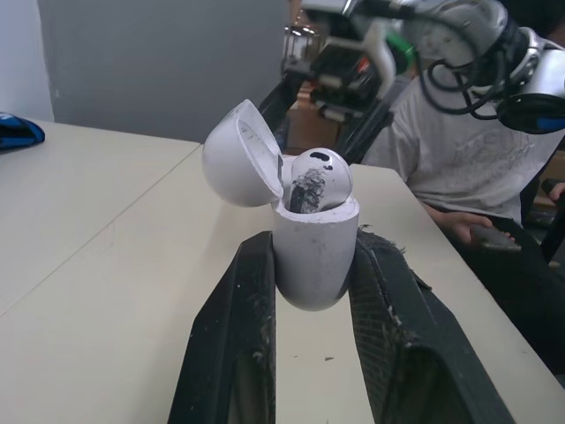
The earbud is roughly 14 mm across.
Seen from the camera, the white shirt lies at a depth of 936 mm.
